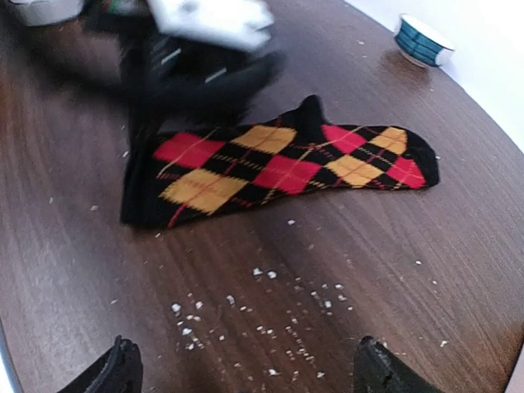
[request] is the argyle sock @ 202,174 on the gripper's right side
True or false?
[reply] False.
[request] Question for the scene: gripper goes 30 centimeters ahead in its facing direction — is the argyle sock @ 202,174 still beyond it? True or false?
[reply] False.
